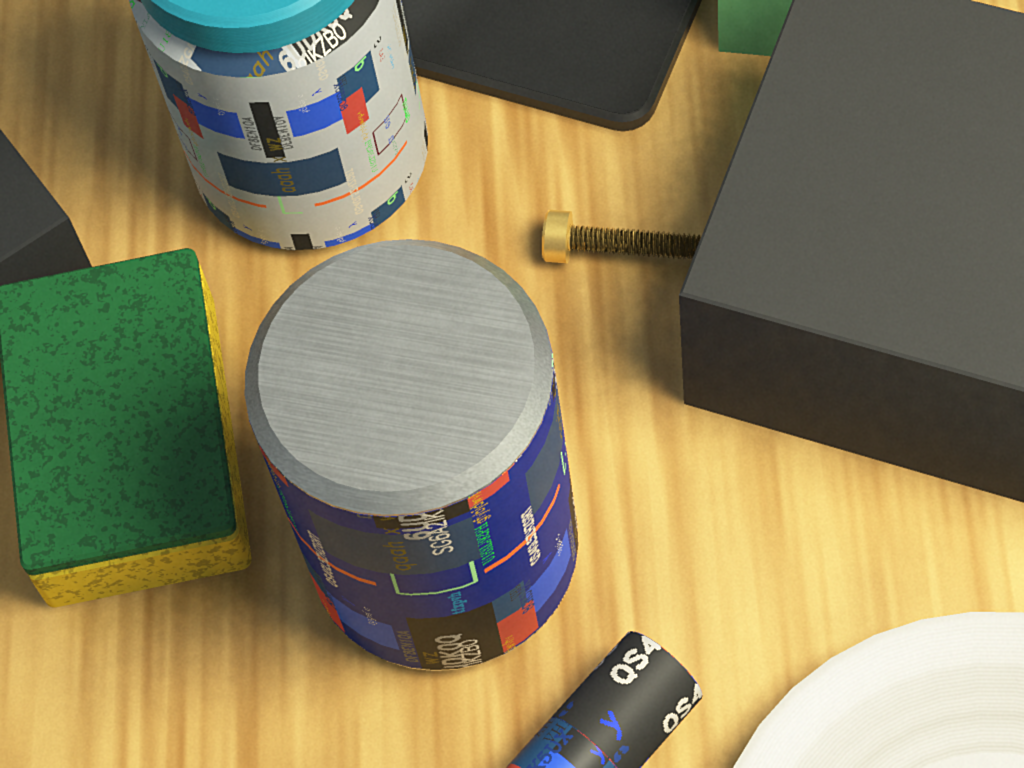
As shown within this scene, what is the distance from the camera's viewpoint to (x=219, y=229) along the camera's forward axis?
0.735 m

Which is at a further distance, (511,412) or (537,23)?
(537,23)

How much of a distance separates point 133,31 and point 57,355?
0.134 meters

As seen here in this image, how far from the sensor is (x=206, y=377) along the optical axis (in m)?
0.678

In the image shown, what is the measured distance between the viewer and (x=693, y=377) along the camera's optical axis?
2.223ft

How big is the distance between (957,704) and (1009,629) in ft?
0.077

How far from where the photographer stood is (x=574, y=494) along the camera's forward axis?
68.5 cm

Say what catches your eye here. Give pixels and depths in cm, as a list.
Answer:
- sponge [120,429]: 67.3 cm
- can [418,450]: 57.3 cm

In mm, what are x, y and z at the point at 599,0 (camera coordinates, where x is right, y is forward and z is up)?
(27, 752, 117)

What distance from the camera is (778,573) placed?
2.197 feet

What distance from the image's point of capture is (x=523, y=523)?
0.603 metres

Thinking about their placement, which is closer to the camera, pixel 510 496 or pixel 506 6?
pixel 510 496

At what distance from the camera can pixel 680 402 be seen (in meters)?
0.696

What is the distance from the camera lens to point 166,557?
0.665 meters

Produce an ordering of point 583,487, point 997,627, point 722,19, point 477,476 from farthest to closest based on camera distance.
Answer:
point 722,19 > point 583,487 > point 997,627 > point 477,476

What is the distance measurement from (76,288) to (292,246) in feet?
0.215

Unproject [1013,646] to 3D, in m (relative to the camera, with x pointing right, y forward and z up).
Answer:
(0.130, 0.636, -0.068)

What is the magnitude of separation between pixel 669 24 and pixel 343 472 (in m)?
0.233
